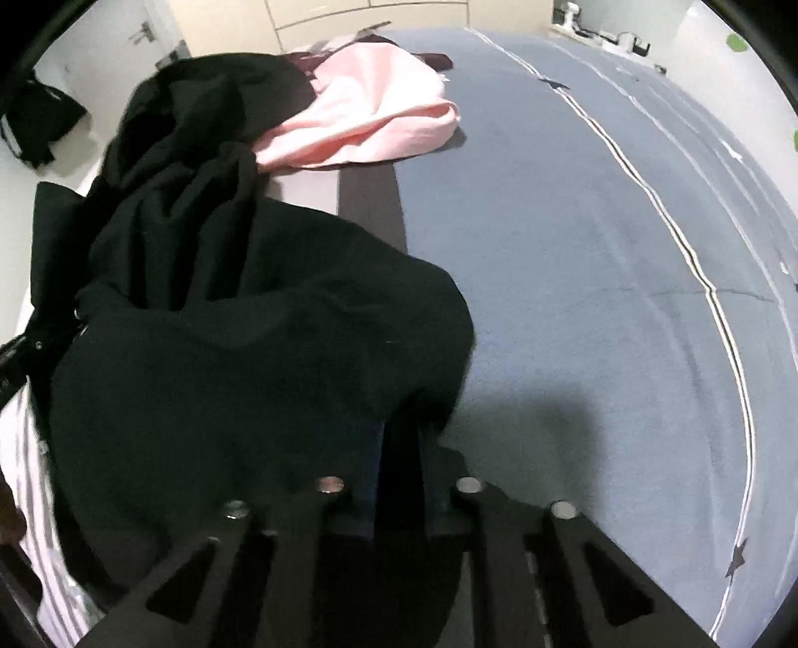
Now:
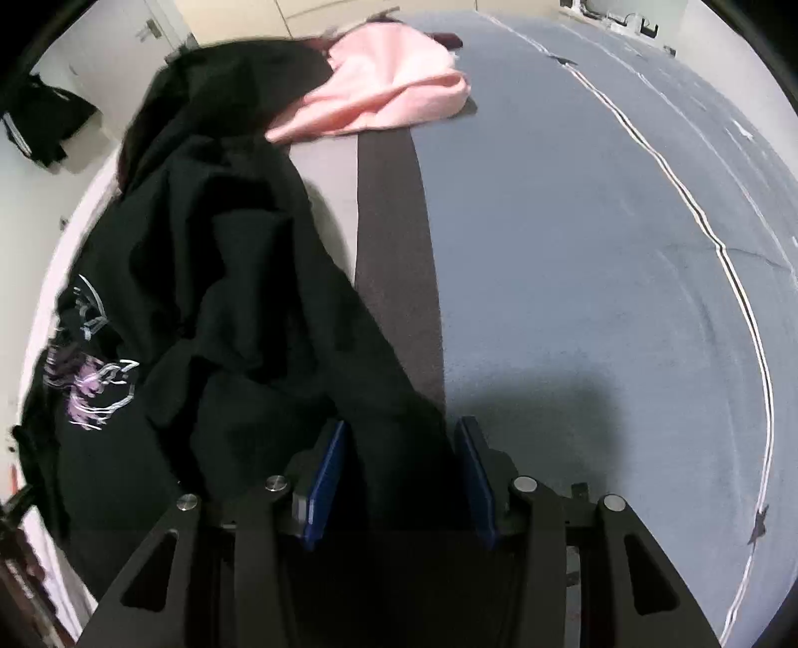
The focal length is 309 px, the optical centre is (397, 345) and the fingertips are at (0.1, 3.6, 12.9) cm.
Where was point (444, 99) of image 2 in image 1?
[431, 131]
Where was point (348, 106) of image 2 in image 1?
[330, 136]
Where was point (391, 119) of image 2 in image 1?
[375, 152]
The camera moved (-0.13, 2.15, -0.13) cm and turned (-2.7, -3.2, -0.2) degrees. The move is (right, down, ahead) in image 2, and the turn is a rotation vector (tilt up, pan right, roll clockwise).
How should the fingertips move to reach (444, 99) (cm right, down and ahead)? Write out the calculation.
Match in image 1: (431, 131)
Lens distortion: too large to triangulate
Depth by eye ~ 18.4 cm
Right of the camera ~ 3.7 cm
Down from the camera ~ -19.5 cm
From the fingertips = (right, down, depth) - fingertips = (3.7, -19.5, 18.4) - (0.1, 3.6, 12.9) = (3.6, -23.1, 5.5) cm
Between the fingers? no
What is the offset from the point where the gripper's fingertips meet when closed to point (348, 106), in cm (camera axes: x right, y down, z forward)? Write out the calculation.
Match in image 1: (330, 136)
Lens distortion: too large to triangulate
Depth by eye ~ 19.7 cm
Right of the camera ~ -4.1 cm
Down from the camera ~ -19.9 cm
From the fingertips = (right, down, depth) - fingertips = (-4.1, -19.9, 19.7) - (0.1, 3.6, 12.9) = (-4.2, -23.5, 6.8) cm
Between the fingers? no
